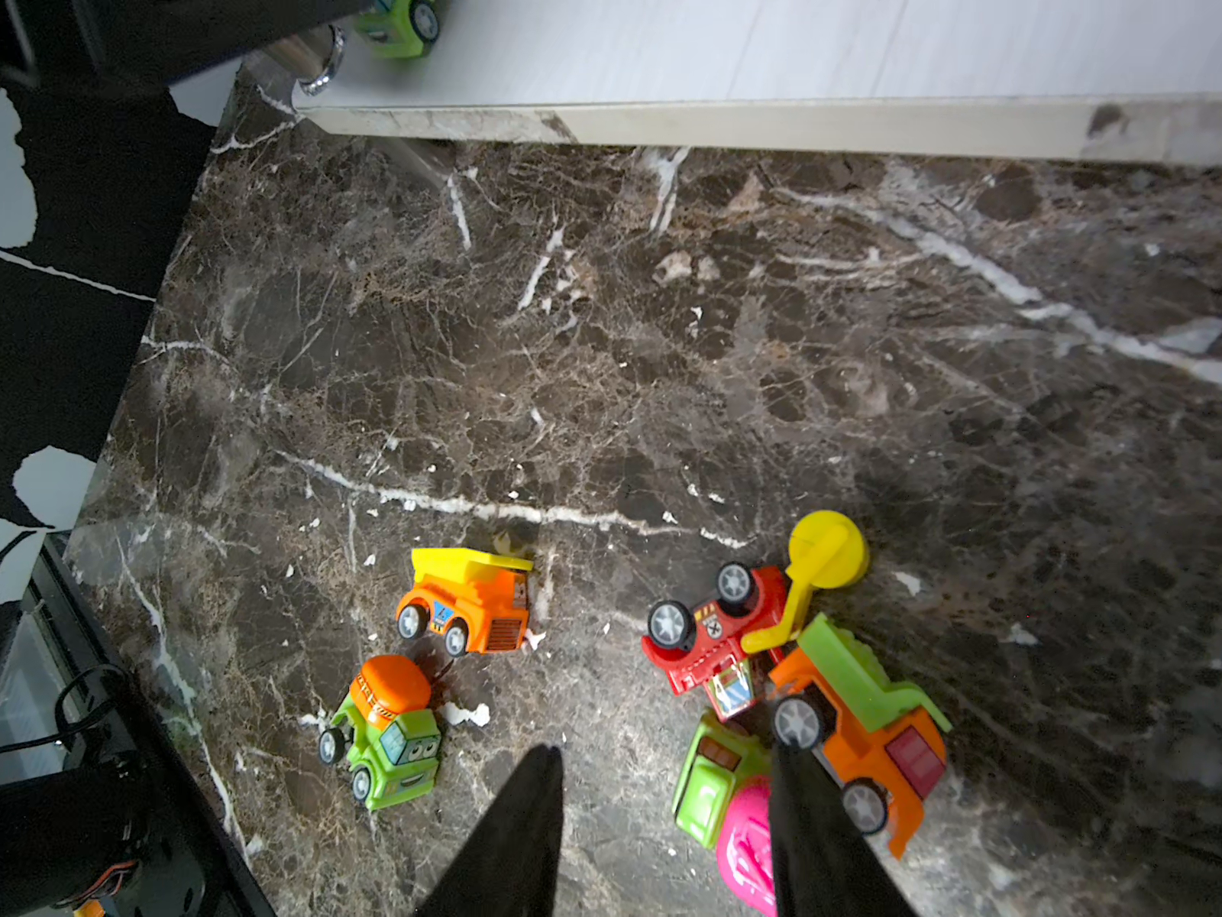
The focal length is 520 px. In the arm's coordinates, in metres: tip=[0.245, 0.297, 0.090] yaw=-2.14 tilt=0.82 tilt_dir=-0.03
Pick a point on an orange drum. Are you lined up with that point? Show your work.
Orange drum: at (393, 684)
Spot straight below the gripper: (760, 705)
Offset right in the image ≈ -0.157 m
Offset up in the image ≈ -0.007 m (as if seen from straight overhead; perspective puts the point's pixel above the landing spot)
Image right, in the arm's axes = (cos(yaw), sin(yaw)) = (cos(-2.14), sin(-2.14)) = (-0.539, -0.842)
Image up, in the arm's axes = (-sin(yaw), cos(yaw)) = (0.842, -0.539)
Move = offset right × image right + offset up × image up = -0.157 × (-0.539, -0.842) + (-0.007) × (0.842, -0.539) = (0.079, 0.136) m
Goal = tip + move = (0.245, 0.297) + (0.079, 0.136) = (0.324, 0.433) m
Distance to move = √(0.079² + 0.136²) = 0.157 m
Lined up (within 0.02 m)? 0.157 ≥ 0.02, so no
